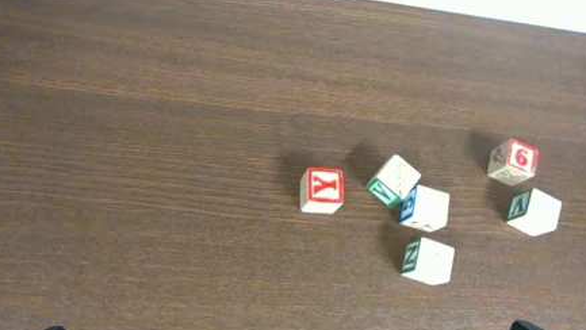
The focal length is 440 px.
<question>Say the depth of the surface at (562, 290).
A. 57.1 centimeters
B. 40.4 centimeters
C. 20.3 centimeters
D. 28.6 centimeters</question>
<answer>B</answer>
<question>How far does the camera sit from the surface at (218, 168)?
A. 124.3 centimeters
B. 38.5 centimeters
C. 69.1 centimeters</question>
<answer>B</answer>
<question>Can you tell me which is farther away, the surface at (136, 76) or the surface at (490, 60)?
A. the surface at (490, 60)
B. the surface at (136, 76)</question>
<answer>A</answer>
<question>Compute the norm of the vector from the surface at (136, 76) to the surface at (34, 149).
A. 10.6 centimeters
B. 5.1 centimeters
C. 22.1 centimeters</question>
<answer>A</answer>
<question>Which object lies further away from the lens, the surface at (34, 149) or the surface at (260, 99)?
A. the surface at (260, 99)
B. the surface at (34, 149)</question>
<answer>A</answer>
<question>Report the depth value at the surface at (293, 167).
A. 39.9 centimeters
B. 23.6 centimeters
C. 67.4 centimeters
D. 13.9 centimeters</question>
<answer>A</answer>
